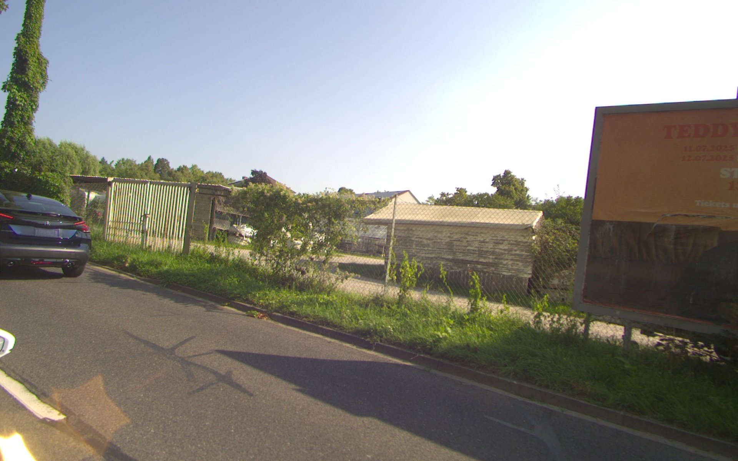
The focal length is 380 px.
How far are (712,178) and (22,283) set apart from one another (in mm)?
10522

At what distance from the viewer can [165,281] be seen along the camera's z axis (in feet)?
26.2

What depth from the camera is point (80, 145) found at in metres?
61.5

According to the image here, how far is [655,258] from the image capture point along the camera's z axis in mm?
4861

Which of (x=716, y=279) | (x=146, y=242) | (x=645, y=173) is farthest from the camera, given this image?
(x=146, y=242)

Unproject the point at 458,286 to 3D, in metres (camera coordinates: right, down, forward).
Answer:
(2.91, 1.46, 12.50)

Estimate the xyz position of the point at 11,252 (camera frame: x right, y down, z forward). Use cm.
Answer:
(-574, 18, 606)

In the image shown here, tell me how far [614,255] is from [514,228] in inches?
274

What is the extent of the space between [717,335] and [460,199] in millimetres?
54624

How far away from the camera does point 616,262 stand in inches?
201

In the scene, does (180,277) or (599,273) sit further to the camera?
(180,277)

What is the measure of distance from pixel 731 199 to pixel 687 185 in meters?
0.45

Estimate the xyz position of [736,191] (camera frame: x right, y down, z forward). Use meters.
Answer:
(4.38, -0.57, 4.54)

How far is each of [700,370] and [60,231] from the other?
980 cm

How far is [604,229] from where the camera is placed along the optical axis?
5190 mm

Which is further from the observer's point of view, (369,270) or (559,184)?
(559,184)

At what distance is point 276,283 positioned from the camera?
791cm

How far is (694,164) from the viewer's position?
4749 mm

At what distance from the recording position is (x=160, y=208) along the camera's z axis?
10.6m

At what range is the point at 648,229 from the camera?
4935mm

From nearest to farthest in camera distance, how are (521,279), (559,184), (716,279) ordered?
(716,279), (521,279), (559,184)

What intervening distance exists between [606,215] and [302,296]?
4.95 m

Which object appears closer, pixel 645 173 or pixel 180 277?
pixel 645 173
